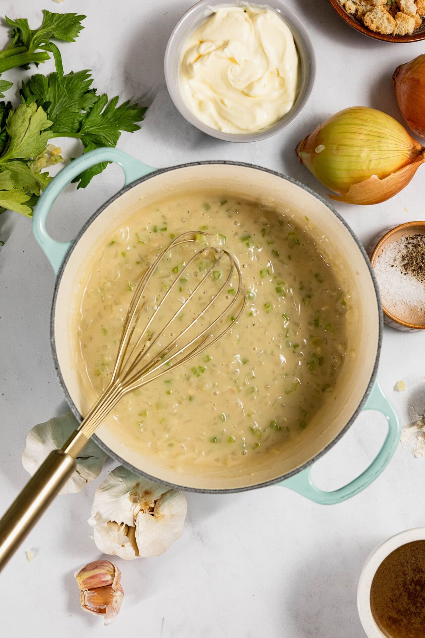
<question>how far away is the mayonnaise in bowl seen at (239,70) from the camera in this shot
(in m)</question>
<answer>About 0.567 m from the camera.</answer>
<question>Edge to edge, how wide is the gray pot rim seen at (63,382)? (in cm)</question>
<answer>24.0 cm wide.</answer>
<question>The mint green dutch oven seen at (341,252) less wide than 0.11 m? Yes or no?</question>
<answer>No</answer>
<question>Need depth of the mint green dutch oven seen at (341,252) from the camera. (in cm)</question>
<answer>It's 55.8 cm away.</answer>
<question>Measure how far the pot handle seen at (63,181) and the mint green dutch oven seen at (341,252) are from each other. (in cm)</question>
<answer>Around 21.4 cm.</answer>
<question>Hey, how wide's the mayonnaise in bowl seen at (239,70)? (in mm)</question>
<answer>About 94 mm.</answer>
